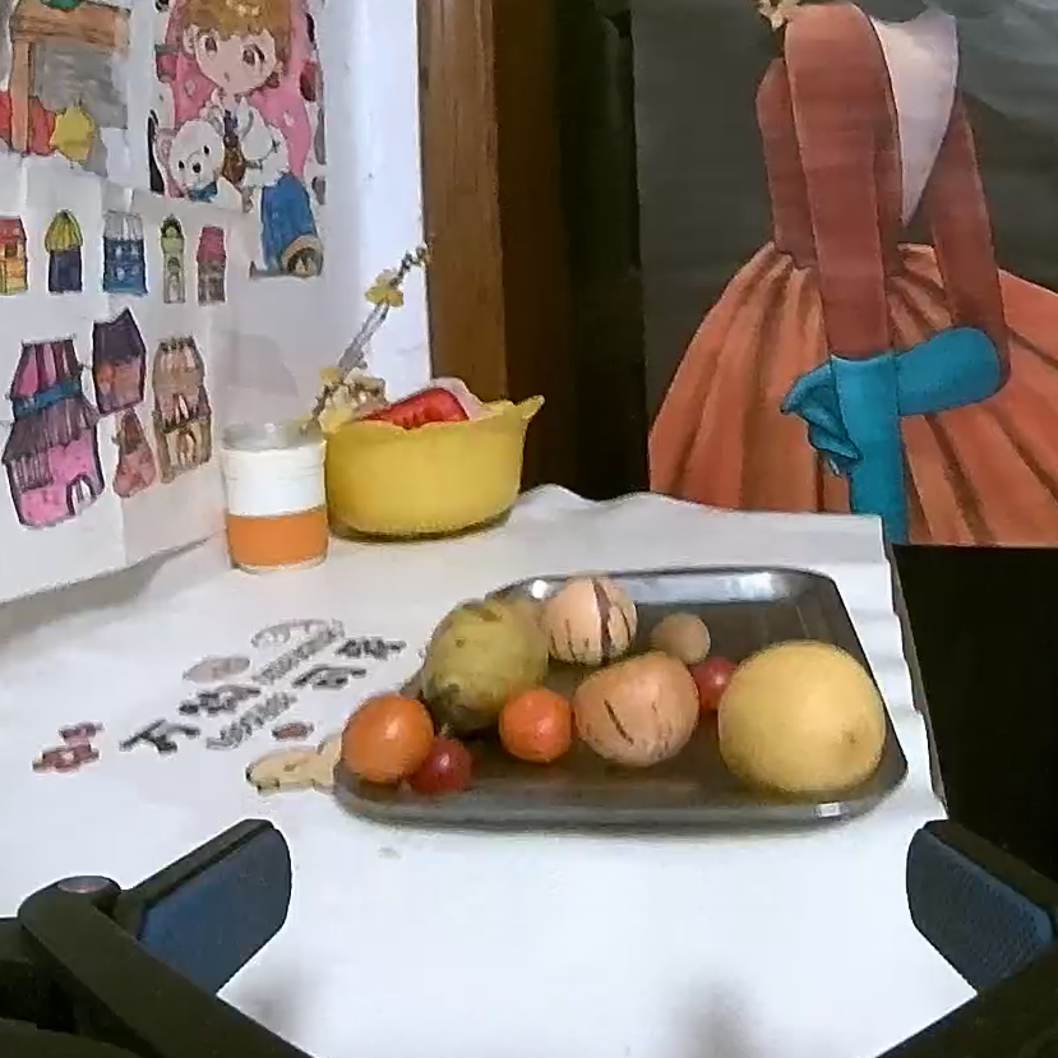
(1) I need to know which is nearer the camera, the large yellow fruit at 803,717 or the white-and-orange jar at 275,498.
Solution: the large yellow fruit
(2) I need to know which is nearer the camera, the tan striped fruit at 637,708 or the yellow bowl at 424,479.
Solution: the tan striped fruit
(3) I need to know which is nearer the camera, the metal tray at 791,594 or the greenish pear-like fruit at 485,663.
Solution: the greenish pear-like fruit
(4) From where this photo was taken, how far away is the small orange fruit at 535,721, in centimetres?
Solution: ~35.8 centimetres
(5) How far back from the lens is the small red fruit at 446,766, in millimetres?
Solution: ~328 millimetres
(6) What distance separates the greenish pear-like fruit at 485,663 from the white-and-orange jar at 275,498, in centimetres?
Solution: ~36.7 centimetres
